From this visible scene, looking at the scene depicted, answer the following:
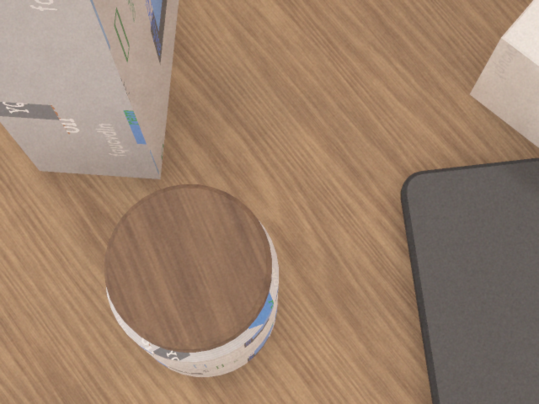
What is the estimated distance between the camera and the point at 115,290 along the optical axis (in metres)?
0.33

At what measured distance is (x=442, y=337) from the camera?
0.41 meters

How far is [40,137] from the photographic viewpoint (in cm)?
38.9

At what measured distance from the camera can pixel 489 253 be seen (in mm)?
421

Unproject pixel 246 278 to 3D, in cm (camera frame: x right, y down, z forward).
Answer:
(-0.8, 2.6, 33.0)

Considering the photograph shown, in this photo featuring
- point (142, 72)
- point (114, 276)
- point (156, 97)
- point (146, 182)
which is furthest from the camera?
point (146, 182)

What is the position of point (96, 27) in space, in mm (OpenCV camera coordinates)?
(-49, -50, 282)

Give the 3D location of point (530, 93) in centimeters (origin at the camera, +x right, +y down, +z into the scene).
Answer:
(10.7, -4.5, 40.5)

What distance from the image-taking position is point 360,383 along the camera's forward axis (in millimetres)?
415

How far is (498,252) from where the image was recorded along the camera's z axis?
16.58 inches

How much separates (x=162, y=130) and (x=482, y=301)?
15.6 centimetres

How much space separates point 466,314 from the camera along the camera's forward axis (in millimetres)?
414

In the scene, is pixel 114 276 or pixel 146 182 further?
pixel 146 182

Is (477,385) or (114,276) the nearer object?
(114,276)

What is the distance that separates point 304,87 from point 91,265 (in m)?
0.12

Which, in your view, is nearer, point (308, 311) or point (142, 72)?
point (142, 72)

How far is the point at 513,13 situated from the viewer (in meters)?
0.46

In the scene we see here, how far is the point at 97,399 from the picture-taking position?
41.4 centimetres

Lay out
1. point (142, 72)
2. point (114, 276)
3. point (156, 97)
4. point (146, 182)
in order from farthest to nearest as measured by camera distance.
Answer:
1. point (146, 182)
2. point (156, 97)
3. point (142, 72)
4. point (114, 276)

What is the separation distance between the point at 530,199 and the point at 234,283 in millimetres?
160

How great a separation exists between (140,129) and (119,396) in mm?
118

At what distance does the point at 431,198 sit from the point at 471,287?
0.04 meters

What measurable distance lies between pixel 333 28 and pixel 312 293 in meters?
0.12
